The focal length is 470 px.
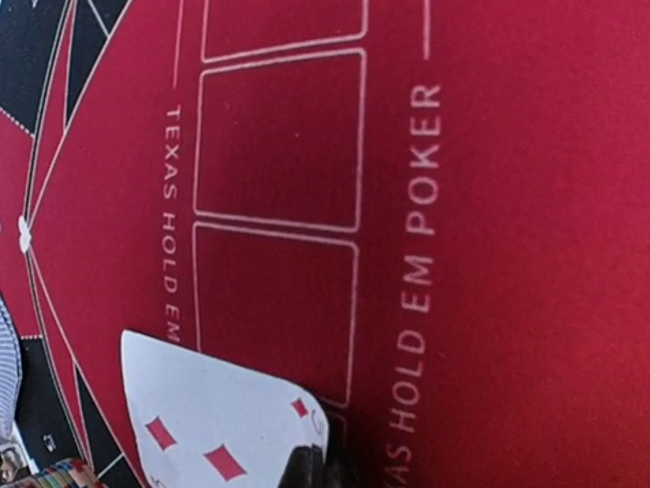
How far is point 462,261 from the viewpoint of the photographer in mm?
77

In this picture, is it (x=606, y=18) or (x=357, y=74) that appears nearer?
(x=606, y=18)

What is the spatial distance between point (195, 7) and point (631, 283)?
0.372ft

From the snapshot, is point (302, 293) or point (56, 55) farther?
point (56, 55)

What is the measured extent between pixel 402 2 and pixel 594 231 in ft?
0.171

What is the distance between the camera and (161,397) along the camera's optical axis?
12.7cm

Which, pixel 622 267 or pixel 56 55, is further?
pixel 56 55

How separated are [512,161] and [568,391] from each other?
40 mm

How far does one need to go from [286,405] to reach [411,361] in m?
0.033

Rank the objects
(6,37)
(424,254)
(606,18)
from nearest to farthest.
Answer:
(606,18), (424,254), (6,37)

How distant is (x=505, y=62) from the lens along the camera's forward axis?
0.069 meters

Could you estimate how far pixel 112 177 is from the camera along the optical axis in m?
0.131

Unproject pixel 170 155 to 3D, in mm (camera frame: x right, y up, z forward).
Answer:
(-40, 23, 115)

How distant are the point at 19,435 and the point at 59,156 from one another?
202 millimetres

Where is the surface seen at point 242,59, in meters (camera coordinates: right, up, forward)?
(-0.019, 0.042, 0.099)

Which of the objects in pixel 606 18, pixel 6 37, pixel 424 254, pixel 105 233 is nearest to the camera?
pixel 606 18

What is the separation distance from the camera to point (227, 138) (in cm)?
10.3

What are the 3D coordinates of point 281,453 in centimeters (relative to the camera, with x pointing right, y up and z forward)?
(-1.0, -4.9, 10.2)

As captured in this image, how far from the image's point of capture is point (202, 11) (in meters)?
0.104

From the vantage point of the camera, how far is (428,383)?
8.3 centimetres

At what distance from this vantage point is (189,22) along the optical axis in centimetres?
10.7

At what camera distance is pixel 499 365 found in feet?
0.247

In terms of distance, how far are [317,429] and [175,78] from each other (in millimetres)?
92
